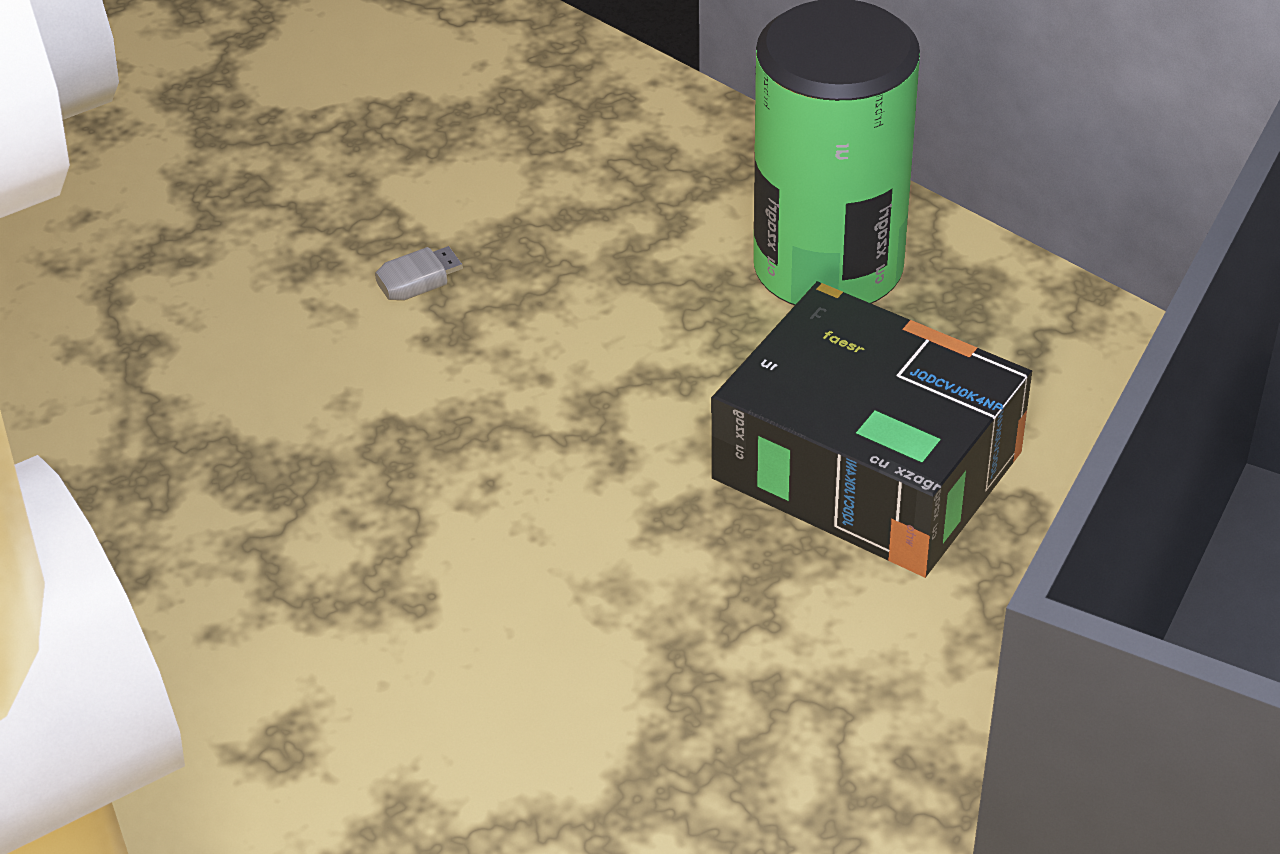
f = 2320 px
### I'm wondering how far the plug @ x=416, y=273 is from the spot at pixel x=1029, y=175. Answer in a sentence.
They're about 0.633m apart.

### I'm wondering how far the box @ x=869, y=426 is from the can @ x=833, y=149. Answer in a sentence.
They're about 0.121m apart.

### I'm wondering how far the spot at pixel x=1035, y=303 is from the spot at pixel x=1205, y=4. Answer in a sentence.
They're about 0.425m apart.

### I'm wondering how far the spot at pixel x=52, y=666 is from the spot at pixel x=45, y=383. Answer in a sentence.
They're about 0.419m apart.

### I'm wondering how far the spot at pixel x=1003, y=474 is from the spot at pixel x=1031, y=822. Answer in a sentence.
They're about 0.293m apart.

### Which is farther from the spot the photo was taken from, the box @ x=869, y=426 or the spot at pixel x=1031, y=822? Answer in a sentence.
That's the box @ x=869, y=426.

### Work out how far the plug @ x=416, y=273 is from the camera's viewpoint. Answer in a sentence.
That's 1.010m.

